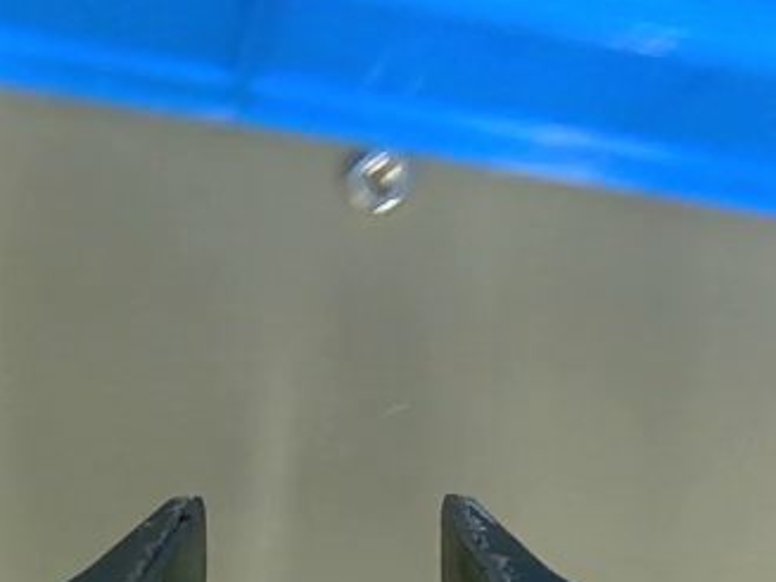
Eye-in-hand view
sideways alignment to the blue tray seen at (373, 67) (meters; positive means right) = +0.010
the blue tray seen at (373, 67) offset from the gripper tips along pointing direction (meters) = 0.080
